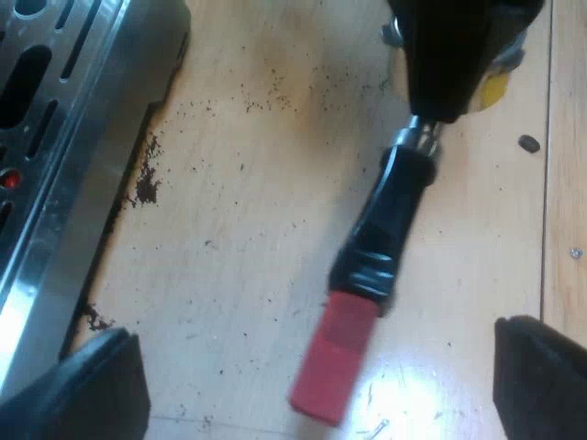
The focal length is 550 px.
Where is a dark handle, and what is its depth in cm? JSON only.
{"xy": [365, 266], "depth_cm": 21.5}
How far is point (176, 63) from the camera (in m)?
0.364
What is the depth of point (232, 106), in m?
0.360
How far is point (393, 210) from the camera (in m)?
0.221
